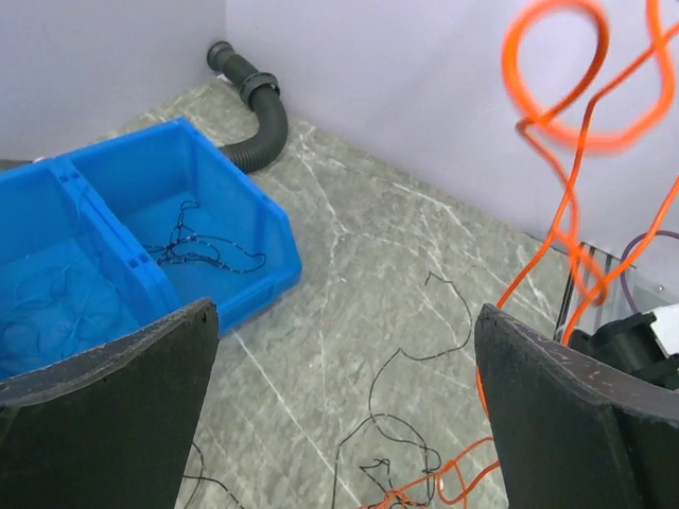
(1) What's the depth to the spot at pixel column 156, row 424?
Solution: 10.8 centimeters.
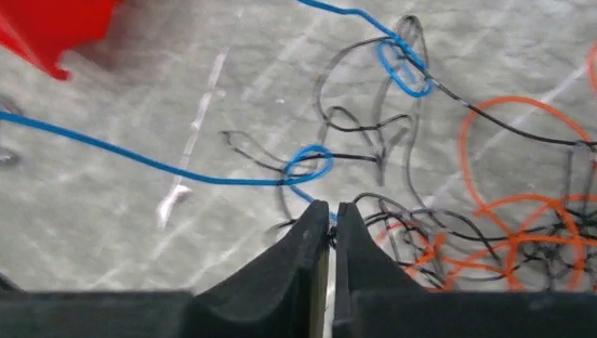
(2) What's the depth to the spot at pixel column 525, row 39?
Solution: 19.4 centimeters.
